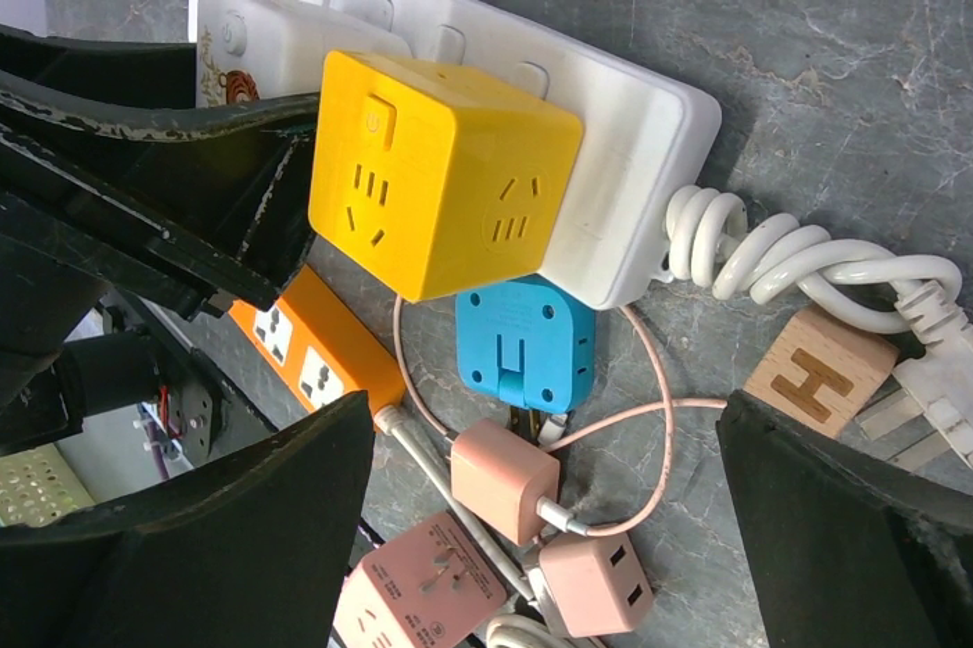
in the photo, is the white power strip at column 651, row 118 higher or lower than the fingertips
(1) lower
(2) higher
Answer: 2
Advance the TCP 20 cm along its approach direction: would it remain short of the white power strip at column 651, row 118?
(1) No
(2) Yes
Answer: 1
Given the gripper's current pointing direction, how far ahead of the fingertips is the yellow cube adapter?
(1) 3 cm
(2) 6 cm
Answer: 2
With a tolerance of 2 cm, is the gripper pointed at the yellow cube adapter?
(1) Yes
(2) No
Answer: 2
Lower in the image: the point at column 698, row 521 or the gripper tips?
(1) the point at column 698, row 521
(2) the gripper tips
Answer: 1
